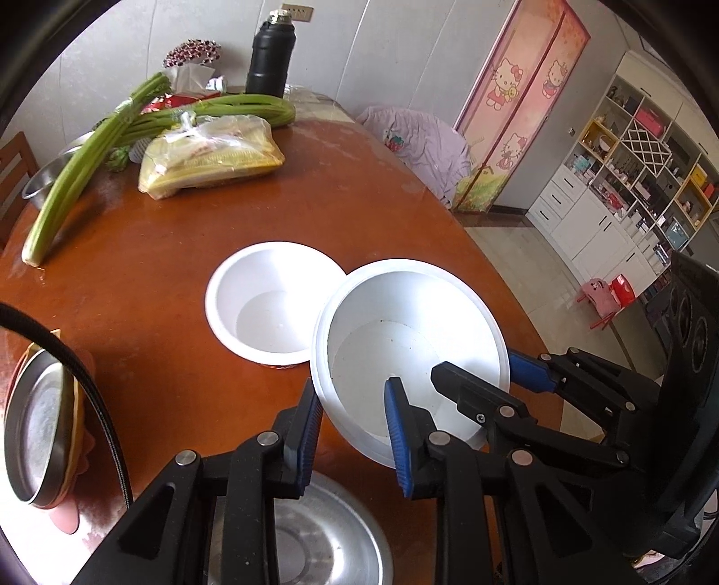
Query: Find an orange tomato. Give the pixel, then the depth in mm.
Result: I can't spot any orange tomato.
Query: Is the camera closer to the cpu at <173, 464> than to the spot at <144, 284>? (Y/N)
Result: I can't tell, because I don't see any cpu.
